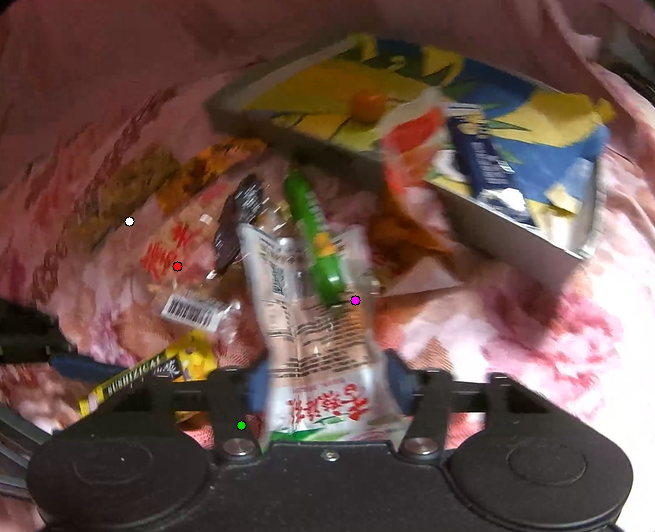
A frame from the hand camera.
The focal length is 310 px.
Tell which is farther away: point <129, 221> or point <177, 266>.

Looks like point <129, 221>.

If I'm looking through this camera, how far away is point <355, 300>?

Depth: 16.2 cm.

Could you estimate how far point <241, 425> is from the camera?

Its depth is about 6.2 cm.

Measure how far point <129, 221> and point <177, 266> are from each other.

I get 10.0 cm.

